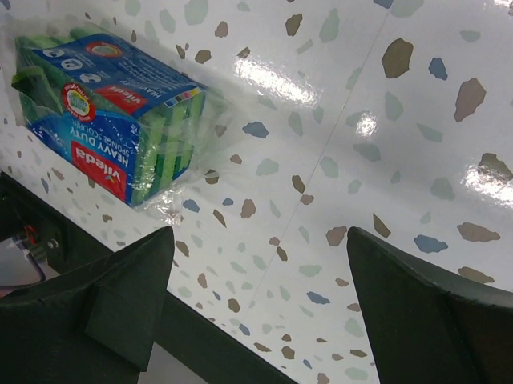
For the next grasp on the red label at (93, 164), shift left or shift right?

left

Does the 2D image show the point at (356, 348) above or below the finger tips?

below

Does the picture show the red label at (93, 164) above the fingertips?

yes

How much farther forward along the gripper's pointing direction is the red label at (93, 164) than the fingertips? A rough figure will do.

3 in

